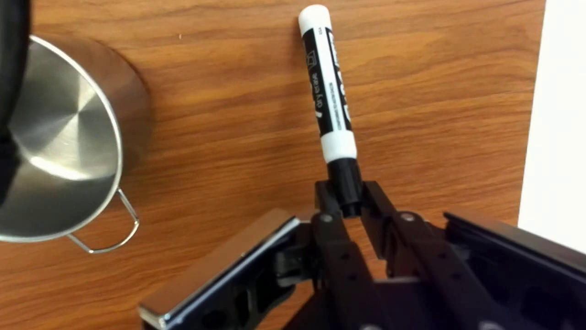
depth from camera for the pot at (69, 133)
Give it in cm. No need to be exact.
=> 21 cm.
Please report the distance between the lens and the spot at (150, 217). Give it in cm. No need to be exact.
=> 23 cm.
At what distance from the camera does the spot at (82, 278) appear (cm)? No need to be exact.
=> 24 cm.
